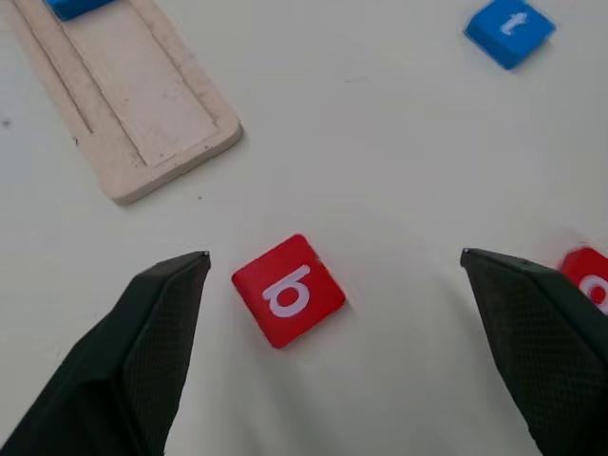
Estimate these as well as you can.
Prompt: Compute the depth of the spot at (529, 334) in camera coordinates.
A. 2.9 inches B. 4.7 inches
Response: A.

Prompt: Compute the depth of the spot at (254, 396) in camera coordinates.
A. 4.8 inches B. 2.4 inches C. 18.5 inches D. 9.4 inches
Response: A.

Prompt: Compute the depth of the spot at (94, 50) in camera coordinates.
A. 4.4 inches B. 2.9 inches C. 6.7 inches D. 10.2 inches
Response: C.

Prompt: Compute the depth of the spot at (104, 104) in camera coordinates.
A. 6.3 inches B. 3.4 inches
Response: A.

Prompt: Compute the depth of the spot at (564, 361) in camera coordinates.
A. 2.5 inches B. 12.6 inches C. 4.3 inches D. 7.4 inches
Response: A.

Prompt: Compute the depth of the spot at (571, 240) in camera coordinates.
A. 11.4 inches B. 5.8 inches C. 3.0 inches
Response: B.

